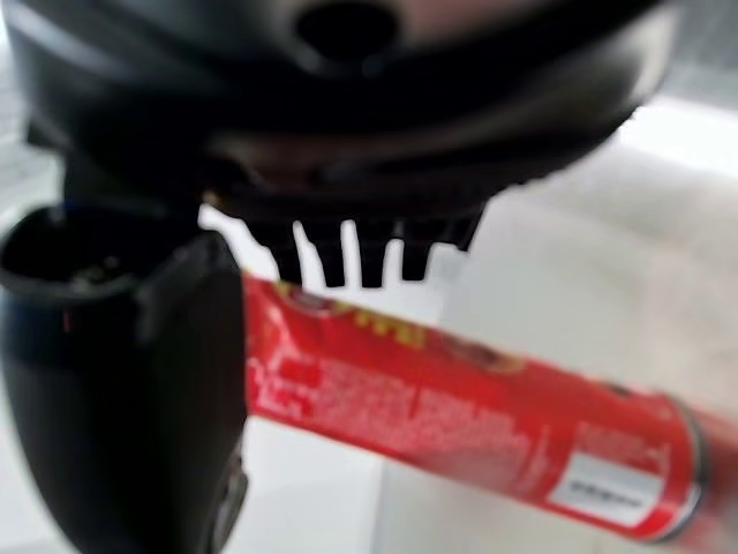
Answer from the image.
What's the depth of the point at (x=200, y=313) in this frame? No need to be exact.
0.06 metres
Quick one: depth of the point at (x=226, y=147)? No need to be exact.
0.05 metres
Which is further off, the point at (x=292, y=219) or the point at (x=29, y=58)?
the point at (x=292, y=219)
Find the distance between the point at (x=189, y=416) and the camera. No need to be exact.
0.06 metres
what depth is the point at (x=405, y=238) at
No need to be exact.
0.12 metres
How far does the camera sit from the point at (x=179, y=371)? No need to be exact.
0.06 metres
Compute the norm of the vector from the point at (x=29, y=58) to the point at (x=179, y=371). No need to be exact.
0.05 metres
